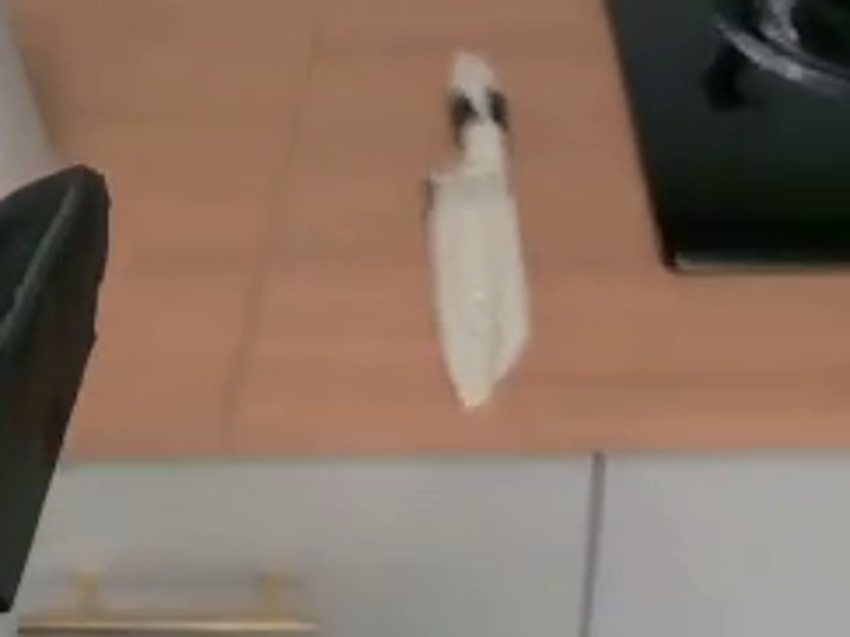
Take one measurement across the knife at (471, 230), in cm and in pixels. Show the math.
Physical size ≈ 4.1 cm
Endpoints: (430, 233), (517, 227)
Size in pixels = √((517 − 430)² + (233 − 227)²) = 87 px
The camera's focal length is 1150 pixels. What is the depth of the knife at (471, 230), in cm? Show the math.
Distance = focal length × physical size / size in pixels = 1150 × 4.1 / 87 = 54.2 cm
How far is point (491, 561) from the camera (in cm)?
53.2
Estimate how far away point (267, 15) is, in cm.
73.9
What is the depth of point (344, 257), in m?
0.54
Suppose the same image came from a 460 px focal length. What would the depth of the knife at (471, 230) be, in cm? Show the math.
Distance = focal length × physical size / size in pixels = 460 × 4.1 / 87 = 21.7 cm
